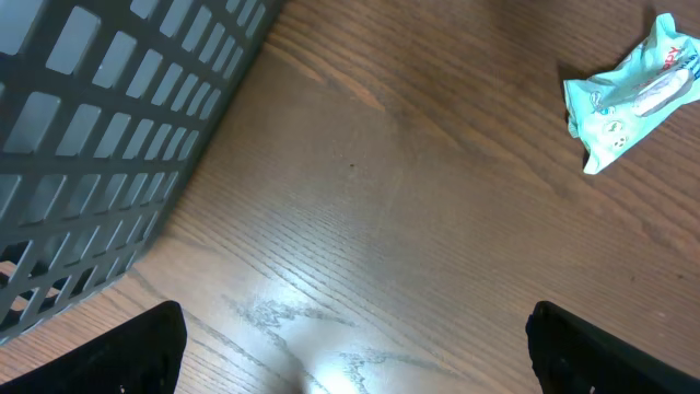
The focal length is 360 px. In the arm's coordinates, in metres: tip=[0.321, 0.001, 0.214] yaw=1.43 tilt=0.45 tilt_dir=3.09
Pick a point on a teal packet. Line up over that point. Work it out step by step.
Teal packet: pixel (620, 103)
Where the gripper would land: (362, 234)
Gap right in the picture ~ 0.194 m
Gap up in the picture ~ 0.105 m
Picture right, in the arm's axes = (cos(yaw), sin(yaw)) = (cos(1.43), sin(1.43)) = (0.140, 0.990)
Picture up, in the arm's axes = (-sin(yaw), cos(yaw)) = (-0.990, 0.140)
Move = gap right * picture right + gap up * picture up = 0.194 * (0.140, 0.990) + 0.105 * (-0.990, 0.140) = (-0.077, 0.207) m
Goal = tip + move = (0.321, 0.001) + (-0.077, 0.207) = (0.244, 0.208) m
Distance to move = sqrt((-0.077)**2 + 0.207**2) = 0.221 m
Lined up already (within 0.02 m)? 0.221 >= 0.02, so no
